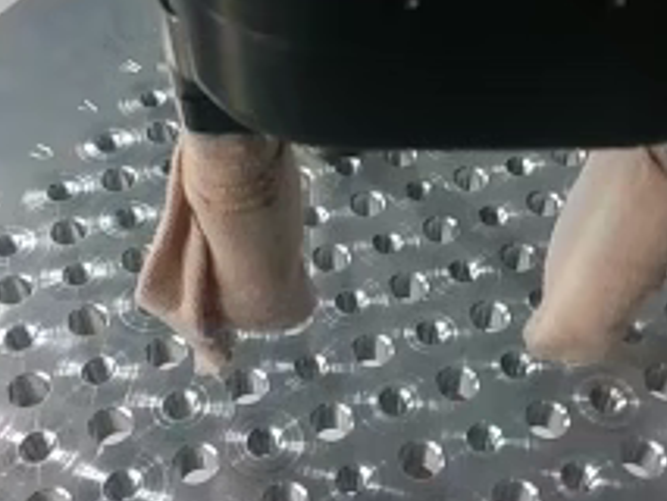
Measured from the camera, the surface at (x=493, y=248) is 22.8 centimetres away.
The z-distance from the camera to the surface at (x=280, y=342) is 21.1 centimetres.
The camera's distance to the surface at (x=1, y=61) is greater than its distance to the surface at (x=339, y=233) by 4.4 centimetres.
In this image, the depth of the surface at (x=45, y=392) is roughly 20.4 centimetres.
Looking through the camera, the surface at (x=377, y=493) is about 18.7 centimetres away.
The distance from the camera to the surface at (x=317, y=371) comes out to 20.7 centimetres.
